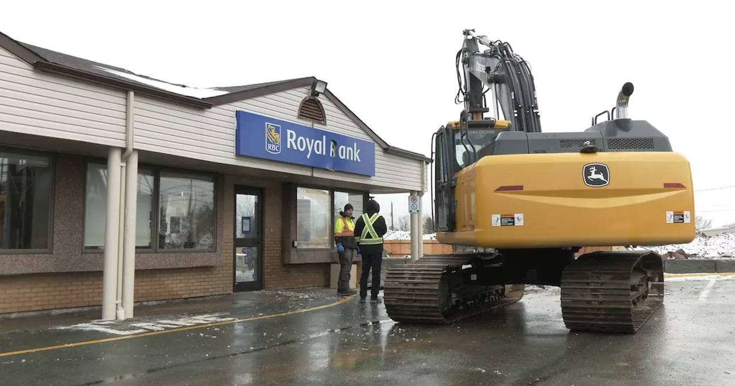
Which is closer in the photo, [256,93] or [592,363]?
[592,363]

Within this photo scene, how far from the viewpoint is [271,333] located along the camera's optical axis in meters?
7.82

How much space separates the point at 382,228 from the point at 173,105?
413cm

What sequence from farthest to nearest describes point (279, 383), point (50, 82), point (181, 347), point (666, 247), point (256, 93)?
point (666, 247)
point (256, 93)
point (50, 82)
point (181, 347)
point (279, 383)

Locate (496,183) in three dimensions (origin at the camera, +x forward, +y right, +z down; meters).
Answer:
(7.55, 1.58, -0.12)

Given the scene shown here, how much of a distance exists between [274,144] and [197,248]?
2515 millimetres

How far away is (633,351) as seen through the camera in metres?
6.44

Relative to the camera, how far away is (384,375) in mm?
5406

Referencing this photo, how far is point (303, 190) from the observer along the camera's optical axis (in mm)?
14391

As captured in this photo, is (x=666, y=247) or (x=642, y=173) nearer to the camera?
(x=642, y=173)

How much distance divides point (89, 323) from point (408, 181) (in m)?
9.07

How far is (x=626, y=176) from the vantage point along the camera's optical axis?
7.39m

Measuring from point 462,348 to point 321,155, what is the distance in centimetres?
689

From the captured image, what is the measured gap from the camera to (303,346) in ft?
22.7

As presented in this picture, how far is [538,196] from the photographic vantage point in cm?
749

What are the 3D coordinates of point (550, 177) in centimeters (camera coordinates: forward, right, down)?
(748, 221, -19)

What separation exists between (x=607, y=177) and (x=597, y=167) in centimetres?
16

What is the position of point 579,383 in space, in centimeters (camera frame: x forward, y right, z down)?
(503, 172, 155)

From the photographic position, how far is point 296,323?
28.6 feet

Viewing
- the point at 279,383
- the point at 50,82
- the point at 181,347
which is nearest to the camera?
the point at 279,383

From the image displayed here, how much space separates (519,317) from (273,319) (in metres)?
3.70

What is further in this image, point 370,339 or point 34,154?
point 34,154

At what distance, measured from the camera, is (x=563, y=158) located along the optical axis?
7.55 metres
